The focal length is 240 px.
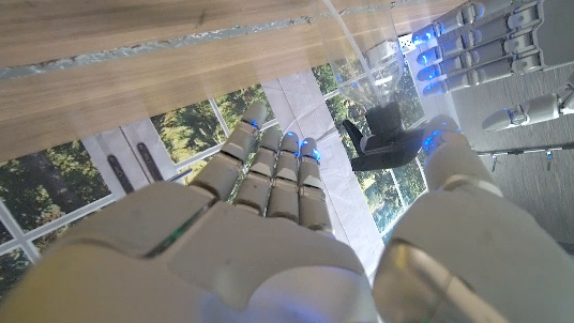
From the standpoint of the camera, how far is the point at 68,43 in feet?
0.589

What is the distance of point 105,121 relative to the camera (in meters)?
0.378

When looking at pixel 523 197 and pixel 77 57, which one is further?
pixel 523 197

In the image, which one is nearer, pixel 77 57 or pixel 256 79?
pixel 77 57

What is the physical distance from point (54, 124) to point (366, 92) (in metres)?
0.362

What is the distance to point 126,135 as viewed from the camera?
0.442 metres

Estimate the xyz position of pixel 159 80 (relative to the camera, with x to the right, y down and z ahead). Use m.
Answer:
(-0.153, -0.090, 0.306)

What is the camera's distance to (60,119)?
305 millimetres

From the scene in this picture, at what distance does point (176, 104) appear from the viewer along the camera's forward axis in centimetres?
43.7

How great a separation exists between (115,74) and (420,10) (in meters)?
0.541

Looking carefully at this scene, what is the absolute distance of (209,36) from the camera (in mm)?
247

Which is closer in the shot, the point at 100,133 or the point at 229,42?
the point at 229,42

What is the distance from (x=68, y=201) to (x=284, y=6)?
1.396 ft

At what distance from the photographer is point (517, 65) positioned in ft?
0.790

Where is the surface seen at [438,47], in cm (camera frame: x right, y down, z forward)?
(19.1, -13.2, 28.5)

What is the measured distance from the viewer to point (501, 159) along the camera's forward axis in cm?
149.7

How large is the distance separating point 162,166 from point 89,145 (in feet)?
0.347
